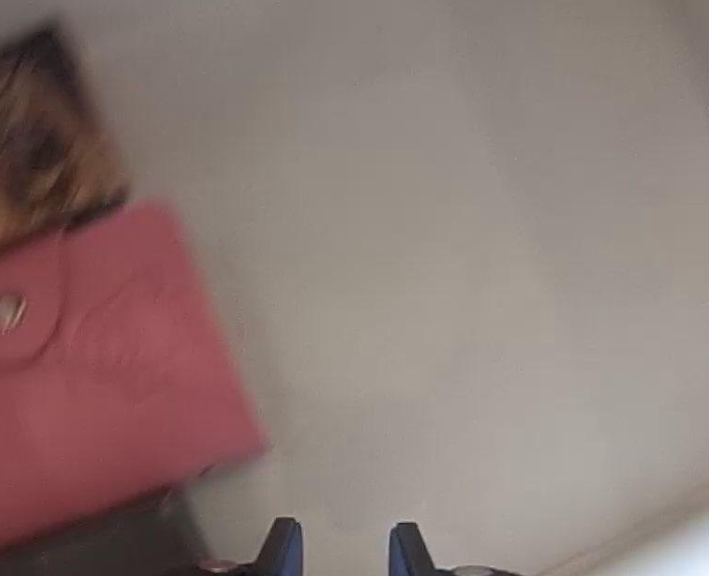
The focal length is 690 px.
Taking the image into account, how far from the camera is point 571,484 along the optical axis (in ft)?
0.698

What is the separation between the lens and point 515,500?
0.691ft

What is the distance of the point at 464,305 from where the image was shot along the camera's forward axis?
0.705ft

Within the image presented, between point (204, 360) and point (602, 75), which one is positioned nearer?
point (204, 360)

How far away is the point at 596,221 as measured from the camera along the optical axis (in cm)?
22.1

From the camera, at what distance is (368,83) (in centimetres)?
22.0

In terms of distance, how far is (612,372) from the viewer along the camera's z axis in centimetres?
21.7

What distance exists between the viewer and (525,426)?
21.3 cm

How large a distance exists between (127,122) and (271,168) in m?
0.050

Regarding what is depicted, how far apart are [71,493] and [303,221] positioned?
0.350 ft

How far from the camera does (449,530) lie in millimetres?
208

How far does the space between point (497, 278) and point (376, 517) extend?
0.274ft

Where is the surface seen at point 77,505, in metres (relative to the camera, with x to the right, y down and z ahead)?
(-0.079, 0.060, 0.180)

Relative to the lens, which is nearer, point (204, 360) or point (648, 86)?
point (204, 360)

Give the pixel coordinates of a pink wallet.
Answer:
(54, 381)

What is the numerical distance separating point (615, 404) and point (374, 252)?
9.3cm

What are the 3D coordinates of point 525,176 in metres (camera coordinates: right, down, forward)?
(0.055, -0.037, 0.220)
